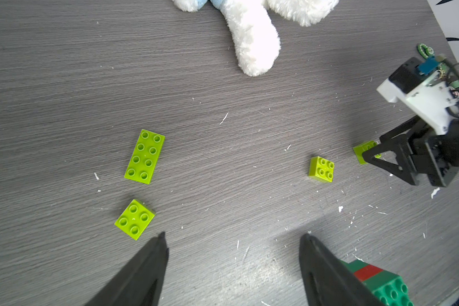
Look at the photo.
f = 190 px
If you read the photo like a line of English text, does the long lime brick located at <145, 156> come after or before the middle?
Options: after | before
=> before
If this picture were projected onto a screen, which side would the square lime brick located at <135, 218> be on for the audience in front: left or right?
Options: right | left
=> left
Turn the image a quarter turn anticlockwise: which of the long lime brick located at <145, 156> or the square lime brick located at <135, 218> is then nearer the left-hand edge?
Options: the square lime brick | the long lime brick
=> the long lime brick
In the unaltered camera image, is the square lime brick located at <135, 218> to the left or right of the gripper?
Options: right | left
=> left
